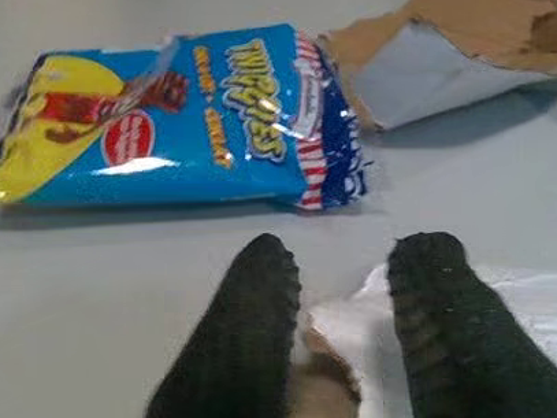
Which is at less depth: the spot at <357, 166> or the spot at <459, 155>?
spot at <357, 166>
At what distance from the camera does the blue snack packet located at <171, 115> appear (millimetres)? Just the number.
211
Is the spot at <464, 269> farther from the camera than the spot at <304, 150>? Reply YES or NO.
NO
How far does the blue snack packet located at <171, 115> sit from the spot at <160, 147> (millimetres)? Just the number.
16
Quick sanity check: the spot at <204, 132> more than 90 mm out from the camera? Reply YES or NO.
YES
